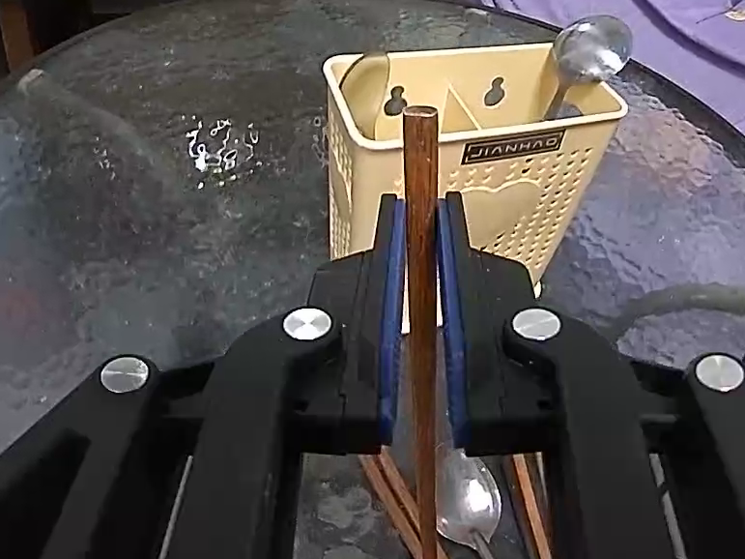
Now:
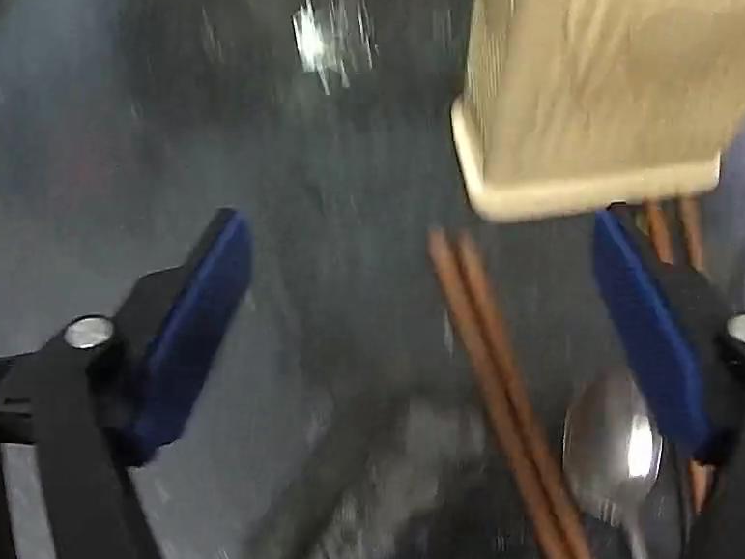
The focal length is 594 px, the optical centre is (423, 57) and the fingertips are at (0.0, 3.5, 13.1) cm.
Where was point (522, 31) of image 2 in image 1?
[359, 222]
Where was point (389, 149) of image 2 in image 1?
[290, 274]
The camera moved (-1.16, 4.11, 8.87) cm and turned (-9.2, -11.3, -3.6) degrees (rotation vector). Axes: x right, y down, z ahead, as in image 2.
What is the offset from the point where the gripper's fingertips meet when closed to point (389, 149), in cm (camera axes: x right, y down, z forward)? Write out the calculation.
In image 1: (290, 274)
Lens distortion: too large to triangulate
Estimated depth ≈ 28.1 cm
Right of the camera = (x − centre x) × depth / focal length = (389 − 423) × 28.1 / 594 = -1.6 cm
Down from the camera = (y − centre y) × depth / focal length = (149 − 57) × 28.1 / 594 = 4.4 cm
From the fingertips = (right, down, depth) − fingertips = (-1.6, 4.4, 28.1) − (0.0, 3.5, 13.1) = (-1.6, 0.9, 15.0) cm
Is that point where the fingertips would close? no
